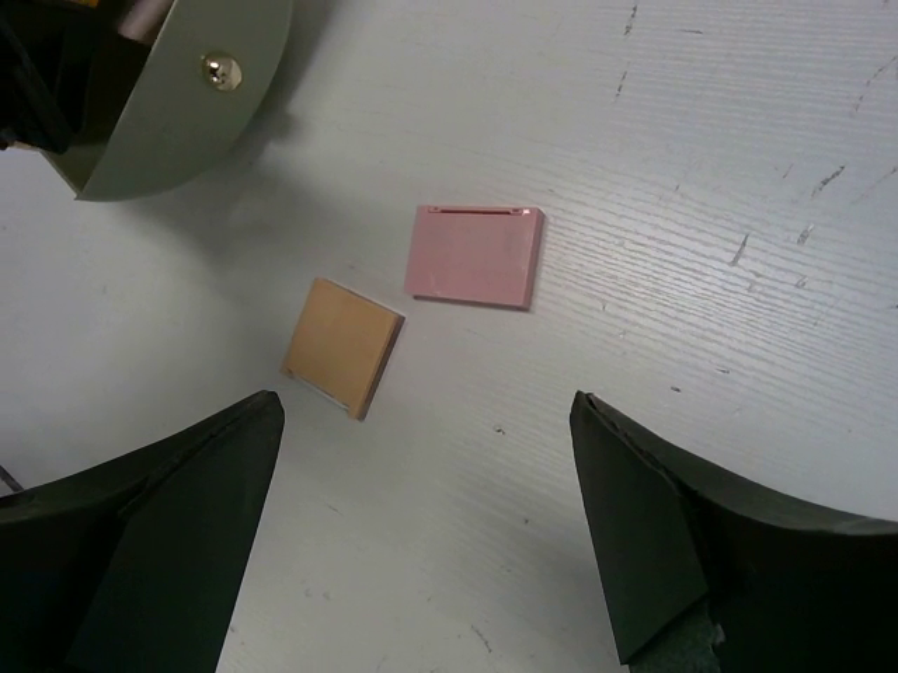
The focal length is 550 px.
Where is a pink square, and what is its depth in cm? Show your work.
Pixel: (474, 255)
Edge pixels: (468, 303), (479, 208)
Span in the image = √((479 - 468)² + (303 - 208)²) = 96 px
Actual span ≈ 5.2 cm
Distance = focal length × actual span / span in the image = 550 × 5.2 / 96 = 29.8 cm
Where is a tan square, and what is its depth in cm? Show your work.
Pixel: (344, 345)
Edge pixels: (321, 392), (361, 296)
Span in the image = √((361 - 321)² + (392 - 296)²) = 104 px
Actual span ≈ 6.3 cm
Distance = focal length × actual span / span in the image = 550 × 6.3 / 104 = 33.3 cm
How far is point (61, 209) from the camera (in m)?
0.512
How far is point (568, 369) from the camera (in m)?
0.274
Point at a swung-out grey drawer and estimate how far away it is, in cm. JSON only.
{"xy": [183, 84], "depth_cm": 32.3}
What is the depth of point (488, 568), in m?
0.284
